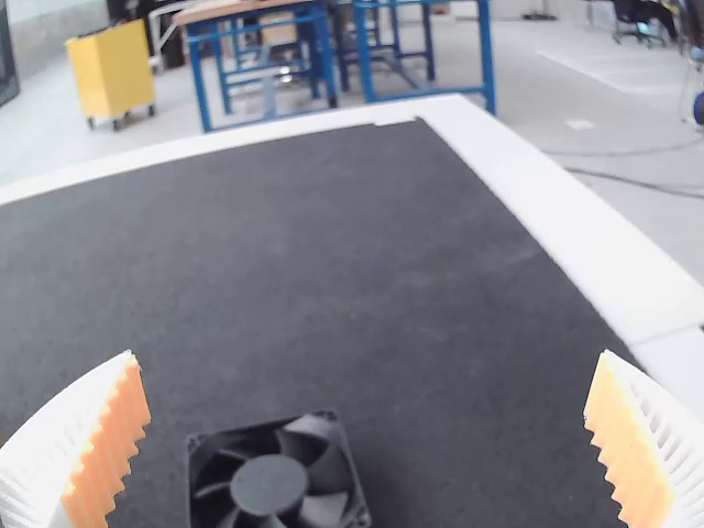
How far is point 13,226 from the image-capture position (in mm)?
797

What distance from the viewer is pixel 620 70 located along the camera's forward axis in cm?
410.4

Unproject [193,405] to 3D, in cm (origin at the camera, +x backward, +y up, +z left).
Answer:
(-40.6, -9.0, 11.8)

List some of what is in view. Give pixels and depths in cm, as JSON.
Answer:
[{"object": "black fan", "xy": [275, 484], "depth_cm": 29.9}]

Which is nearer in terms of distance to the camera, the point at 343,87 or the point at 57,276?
the point at 57,276

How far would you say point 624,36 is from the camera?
16.926 ft

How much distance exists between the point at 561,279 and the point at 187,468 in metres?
0.341

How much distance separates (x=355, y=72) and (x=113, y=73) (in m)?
1.646

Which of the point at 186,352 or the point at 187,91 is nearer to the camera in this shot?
the point at 186,352

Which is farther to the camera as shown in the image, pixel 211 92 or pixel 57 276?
pixel 211 92

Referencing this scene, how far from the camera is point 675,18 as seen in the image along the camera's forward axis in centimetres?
431.5

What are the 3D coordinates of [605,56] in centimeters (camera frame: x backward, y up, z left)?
(-457.7, 193.6, -214.7)

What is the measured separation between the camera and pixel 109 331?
501mm

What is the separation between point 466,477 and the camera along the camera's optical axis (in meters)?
0.324

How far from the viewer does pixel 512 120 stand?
3170 mm

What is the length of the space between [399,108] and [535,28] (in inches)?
207.66

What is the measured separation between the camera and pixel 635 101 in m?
3.394

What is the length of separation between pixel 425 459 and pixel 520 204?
1.278 ft
